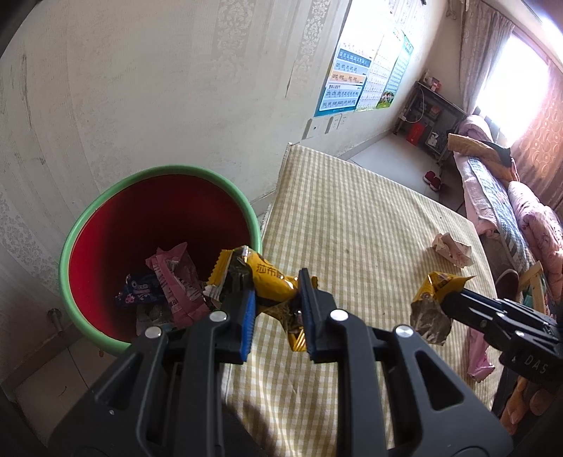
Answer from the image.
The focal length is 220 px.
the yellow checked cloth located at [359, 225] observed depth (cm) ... 31.4
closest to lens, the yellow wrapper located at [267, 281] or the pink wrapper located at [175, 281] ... yellow wrapper
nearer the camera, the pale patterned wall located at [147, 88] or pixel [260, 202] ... pale patterned wall located at [147, 88]
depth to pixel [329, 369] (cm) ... 17.4
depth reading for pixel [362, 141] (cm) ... 142.1
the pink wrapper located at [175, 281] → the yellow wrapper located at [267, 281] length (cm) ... 22.8
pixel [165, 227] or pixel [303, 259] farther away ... pixel [165, 227]
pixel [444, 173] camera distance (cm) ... 158.1
